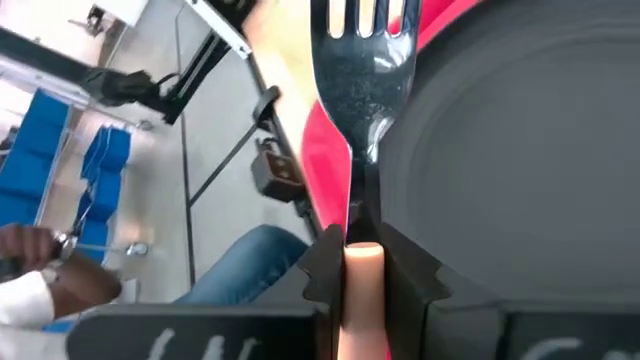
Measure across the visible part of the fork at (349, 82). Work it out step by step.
Actual size ≈ 2.8 cm
Edge pixels: (316, 82), (411, 82)
Apparent size = 411 − 316 = 95 px
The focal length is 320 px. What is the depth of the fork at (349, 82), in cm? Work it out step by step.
Depth = focal length × actual size / apparent size = 320 × 2.8 / 95 = 9.4 cm
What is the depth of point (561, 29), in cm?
20.3
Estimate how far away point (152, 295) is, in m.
2.481
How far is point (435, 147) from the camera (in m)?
0.245
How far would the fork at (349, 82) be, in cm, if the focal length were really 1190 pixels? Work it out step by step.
Depth = focal length × actual size / apparent size = 1190 × 2.8 / 95 = 35.1 cm
